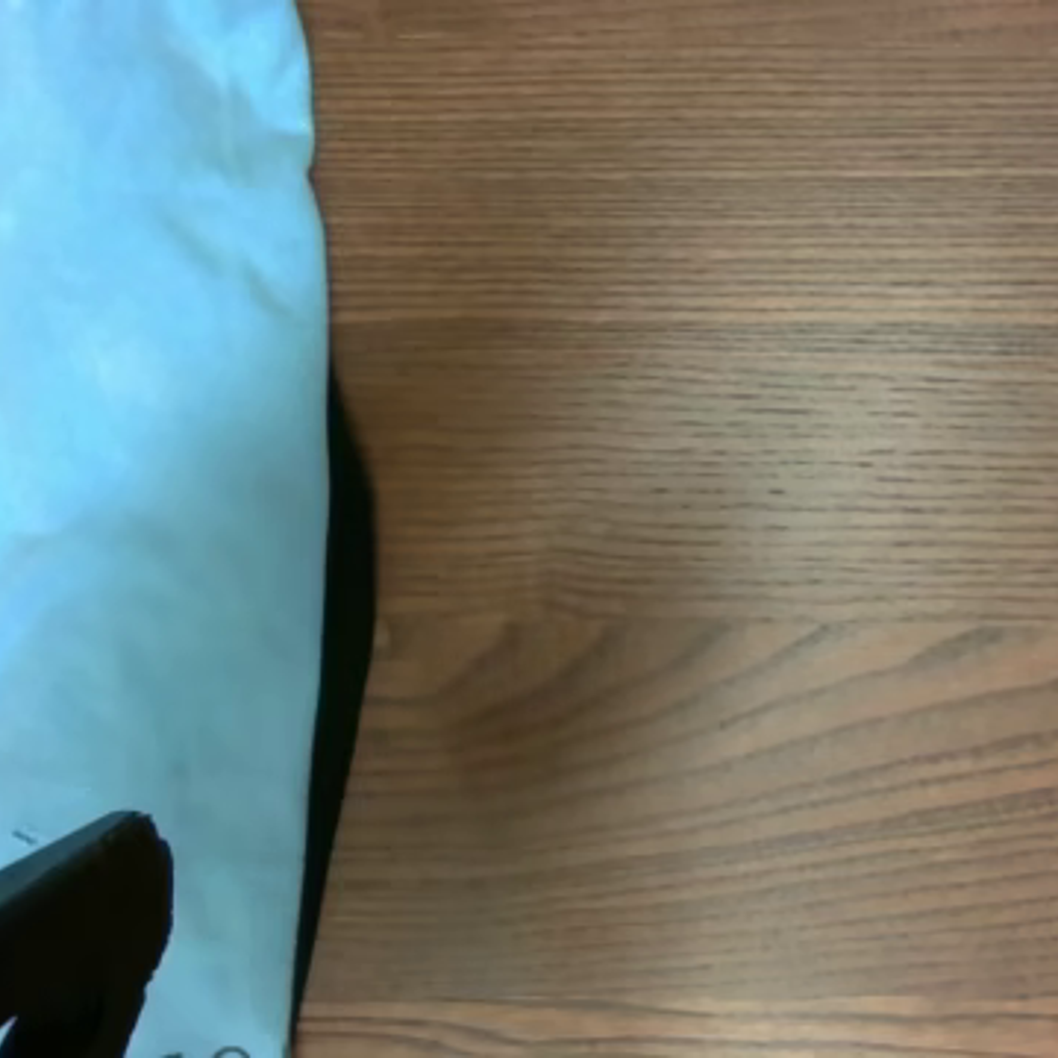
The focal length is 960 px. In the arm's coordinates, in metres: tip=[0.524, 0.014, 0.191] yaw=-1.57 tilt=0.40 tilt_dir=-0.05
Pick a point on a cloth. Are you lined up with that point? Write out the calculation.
Cloth: pixel (10, 248)
Going straight down, the gripper lands at: (612, 607)
Gap right in the image ≈ -0.161 m
Gap up in the image ≈ 0.099 m
Image right, in the arm's axes = (cos(yaw), sin(yaw)) = (cos(-1.57), sin(-1.57)) = (0.001, -1.000)
Image up, in the arm's axes = (-sin(yaw), cos(yaw)) = (1.000, 0.001)
Move = gap right * image right + gap up * image up = -0.161 * (0.001, -1.000) + 0.099 * (1.000, 0.001) = (0.099, 0.161) m
Goal = tip + move = (0.524, 0.014) + (0.099, 0.161) = (0.623, 0.175) m
Distance to move = sqrt(0.099^2 + 0.161^2) = 0.189 m
Lined up (within 0.02 m)? 0.189 >= 0.02, so no
